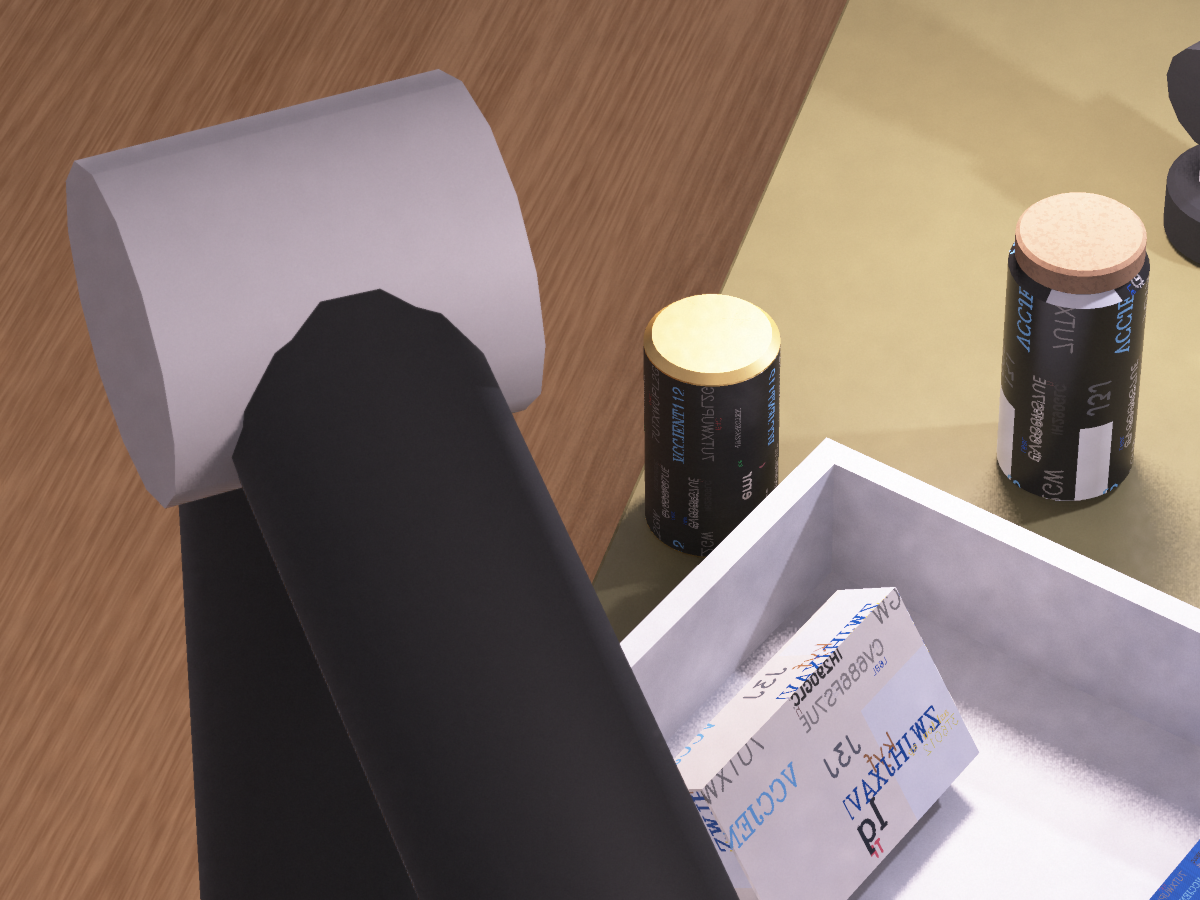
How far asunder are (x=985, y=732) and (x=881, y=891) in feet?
0.373

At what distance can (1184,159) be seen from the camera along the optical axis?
2446mm

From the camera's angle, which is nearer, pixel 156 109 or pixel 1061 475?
pixel 1061 475

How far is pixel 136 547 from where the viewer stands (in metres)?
3.349

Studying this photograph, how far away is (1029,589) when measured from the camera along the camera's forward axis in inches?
85.84

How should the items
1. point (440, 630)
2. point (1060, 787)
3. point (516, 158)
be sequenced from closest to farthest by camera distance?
point (440, 630)
point (1060, 787)
point (516, 158)

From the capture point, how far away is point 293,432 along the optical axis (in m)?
1.231

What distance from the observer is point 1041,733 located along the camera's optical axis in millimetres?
2179

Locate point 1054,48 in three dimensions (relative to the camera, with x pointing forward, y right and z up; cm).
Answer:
(257.6, 25.4, 22.4)

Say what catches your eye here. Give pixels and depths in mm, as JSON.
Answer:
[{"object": "can", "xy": [709, 418], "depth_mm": 2207}, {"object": "jar", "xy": [1072, 346], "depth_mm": 2225}]

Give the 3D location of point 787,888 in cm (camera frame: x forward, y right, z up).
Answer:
(205.2, 8.3, -19.5)

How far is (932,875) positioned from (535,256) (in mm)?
1526

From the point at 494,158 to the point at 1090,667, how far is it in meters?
0.979

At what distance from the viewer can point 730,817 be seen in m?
2.030

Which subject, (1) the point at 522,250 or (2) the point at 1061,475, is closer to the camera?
(1) the point at 522,250

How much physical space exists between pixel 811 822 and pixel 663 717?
0.127m

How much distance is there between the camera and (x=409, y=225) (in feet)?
4.096

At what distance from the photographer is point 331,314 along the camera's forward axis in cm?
124.0
